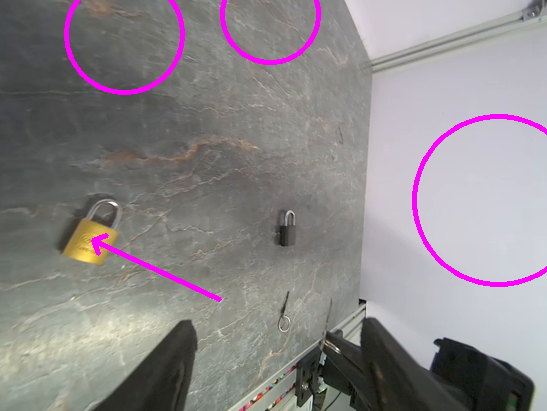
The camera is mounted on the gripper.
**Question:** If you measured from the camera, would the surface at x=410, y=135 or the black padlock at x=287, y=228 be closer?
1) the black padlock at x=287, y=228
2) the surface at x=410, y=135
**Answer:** 1

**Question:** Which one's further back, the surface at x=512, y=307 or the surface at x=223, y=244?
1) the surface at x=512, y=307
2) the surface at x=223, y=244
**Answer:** 1

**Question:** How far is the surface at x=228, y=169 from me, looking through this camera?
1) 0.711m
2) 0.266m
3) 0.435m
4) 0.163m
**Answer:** 2

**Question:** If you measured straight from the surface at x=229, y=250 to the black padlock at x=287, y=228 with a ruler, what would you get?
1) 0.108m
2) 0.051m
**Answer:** 1

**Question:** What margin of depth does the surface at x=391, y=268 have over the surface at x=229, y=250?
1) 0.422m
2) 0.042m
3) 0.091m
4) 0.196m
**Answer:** 1

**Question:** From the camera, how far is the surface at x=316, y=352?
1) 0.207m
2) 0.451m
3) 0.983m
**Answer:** 2

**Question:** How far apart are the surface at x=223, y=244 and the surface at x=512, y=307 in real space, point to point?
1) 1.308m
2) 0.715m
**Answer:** 2

